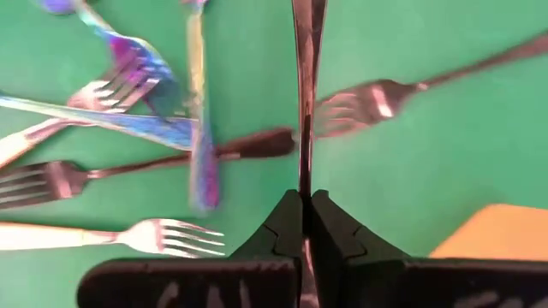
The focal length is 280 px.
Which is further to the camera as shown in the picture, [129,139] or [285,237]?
[129,139]

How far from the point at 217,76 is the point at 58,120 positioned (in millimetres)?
107

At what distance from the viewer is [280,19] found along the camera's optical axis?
17.0 cm

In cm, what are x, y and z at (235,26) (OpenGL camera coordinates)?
(-2.6, 8.0, -17.1)

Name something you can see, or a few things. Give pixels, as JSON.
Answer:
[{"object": "dark fork", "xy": [306, 85]}]

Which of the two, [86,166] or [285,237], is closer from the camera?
[285,237]

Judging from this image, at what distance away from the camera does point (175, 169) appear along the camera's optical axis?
180 millimetres

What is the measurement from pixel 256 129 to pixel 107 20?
0.376 ft

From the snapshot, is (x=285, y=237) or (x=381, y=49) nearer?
(x=285, y=237)

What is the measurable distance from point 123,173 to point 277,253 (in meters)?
0.16

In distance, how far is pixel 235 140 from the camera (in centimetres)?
17.7

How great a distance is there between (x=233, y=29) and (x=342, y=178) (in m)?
0.12

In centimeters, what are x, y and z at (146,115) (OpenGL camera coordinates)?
(-8.3, 2.5, -17.6)

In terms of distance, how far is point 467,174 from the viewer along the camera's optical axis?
0.18 meters

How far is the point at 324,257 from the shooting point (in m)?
0.08

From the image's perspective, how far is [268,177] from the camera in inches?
7.08

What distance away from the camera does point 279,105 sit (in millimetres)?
175

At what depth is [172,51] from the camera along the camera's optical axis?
17.2 centimetres
